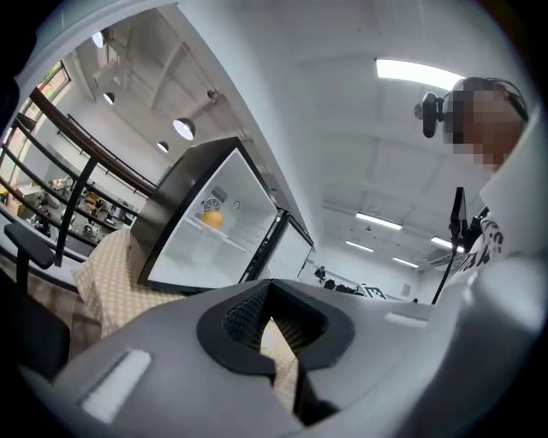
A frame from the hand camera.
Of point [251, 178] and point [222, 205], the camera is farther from point [222, 205].
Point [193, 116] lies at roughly 11 feet from the camera.
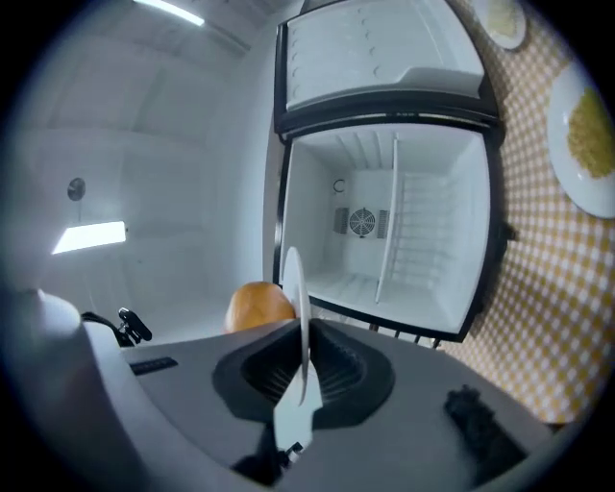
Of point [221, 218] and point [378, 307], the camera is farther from point [221, 218].
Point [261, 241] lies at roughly 5 feet from the camera.
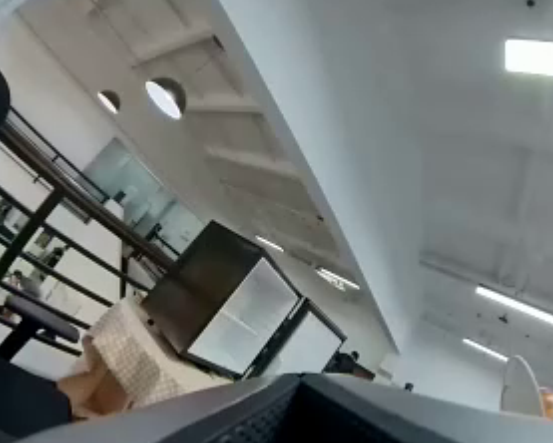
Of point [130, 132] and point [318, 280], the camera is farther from point [318, 280].
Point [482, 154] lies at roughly 10 feet from the camera.
